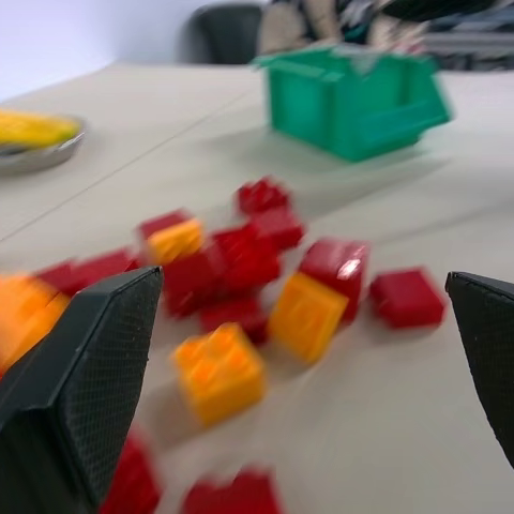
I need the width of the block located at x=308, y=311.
Approximately 31 millimetres.
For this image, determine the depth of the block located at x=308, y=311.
Maybe 206 millimetres.
